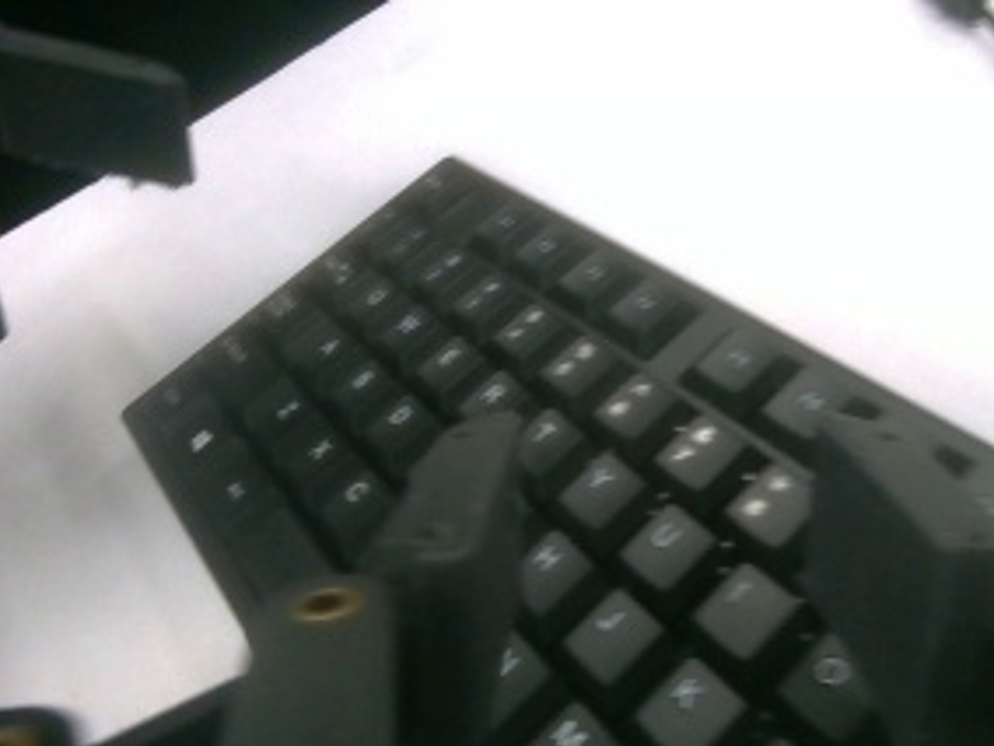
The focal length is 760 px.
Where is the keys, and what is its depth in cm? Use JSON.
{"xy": [680, 562], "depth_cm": 13.9}
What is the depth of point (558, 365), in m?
0.17
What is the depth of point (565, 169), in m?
0.26
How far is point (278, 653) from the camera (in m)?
0.06
